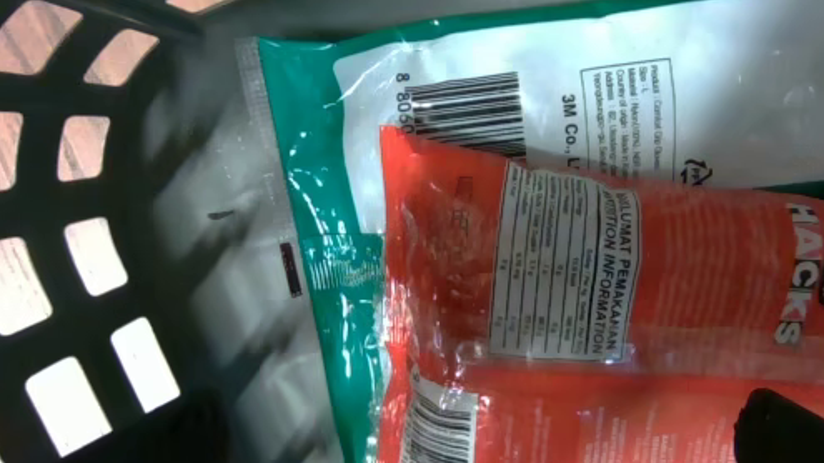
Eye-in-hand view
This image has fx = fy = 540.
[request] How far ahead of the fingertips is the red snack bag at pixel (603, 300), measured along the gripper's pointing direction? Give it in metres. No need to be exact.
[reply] Approx. 0.03 m.
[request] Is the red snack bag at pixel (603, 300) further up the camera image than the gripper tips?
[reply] Yes.
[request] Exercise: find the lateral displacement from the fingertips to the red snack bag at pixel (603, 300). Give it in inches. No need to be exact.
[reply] Right by 1 in.
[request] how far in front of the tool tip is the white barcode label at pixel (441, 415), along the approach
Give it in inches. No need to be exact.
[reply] Approx. 1 in.
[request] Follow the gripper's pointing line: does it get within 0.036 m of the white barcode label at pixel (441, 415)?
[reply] Yes.
